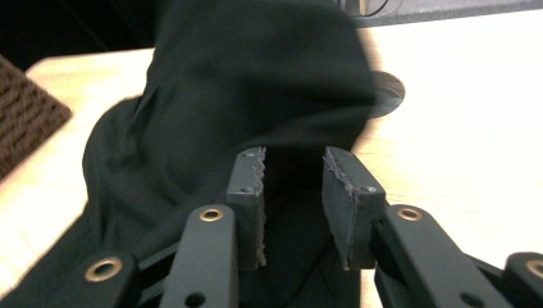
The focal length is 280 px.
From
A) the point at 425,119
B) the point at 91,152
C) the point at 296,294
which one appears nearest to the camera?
the point at 296,294

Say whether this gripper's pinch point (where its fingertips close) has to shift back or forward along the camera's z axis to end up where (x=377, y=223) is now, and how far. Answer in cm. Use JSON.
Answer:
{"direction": "back", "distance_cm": 4.1}

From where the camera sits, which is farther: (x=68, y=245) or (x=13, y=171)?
(x=13, y=171)

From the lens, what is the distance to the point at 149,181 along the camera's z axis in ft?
0.667

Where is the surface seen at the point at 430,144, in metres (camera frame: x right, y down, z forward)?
(0.099, -0.006, 0.171)

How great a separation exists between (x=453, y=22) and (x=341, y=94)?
0.538 feet

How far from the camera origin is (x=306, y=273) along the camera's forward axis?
0.135 m

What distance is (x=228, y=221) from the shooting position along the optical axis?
0.067 meters

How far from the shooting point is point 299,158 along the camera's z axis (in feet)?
0.444

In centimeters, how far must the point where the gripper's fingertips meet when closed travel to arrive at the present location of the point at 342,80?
5.7

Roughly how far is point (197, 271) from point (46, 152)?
357mm

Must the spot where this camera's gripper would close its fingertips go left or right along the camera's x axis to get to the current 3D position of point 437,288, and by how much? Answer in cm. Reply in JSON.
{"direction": "right", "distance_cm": 2.0}

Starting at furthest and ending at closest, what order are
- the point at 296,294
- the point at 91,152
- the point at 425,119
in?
the point at 91,152 > the point at 425,119 > the point at 296,294

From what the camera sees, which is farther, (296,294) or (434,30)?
(434,30)

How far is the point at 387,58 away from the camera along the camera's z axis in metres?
0.228

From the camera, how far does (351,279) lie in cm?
12.4

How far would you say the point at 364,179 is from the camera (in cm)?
7.9

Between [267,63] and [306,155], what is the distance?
5.7 cm

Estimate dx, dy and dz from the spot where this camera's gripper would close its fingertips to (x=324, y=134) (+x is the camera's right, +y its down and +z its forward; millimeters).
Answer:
(18, -16, 25)

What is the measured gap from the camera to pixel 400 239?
6.1cm

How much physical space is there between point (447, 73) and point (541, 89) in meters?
0.051

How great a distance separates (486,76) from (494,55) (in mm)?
22

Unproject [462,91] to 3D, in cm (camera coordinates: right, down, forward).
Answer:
(12.9, -4.2, 18.6)

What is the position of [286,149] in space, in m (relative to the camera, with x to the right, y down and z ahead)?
(0.007, -0.002, 0.128)

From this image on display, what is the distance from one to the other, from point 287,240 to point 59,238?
18.7cm

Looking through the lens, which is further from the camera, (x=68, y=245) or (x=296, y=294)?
(x=68, y=245)

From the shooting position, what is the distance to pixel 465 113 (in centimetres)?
17.6
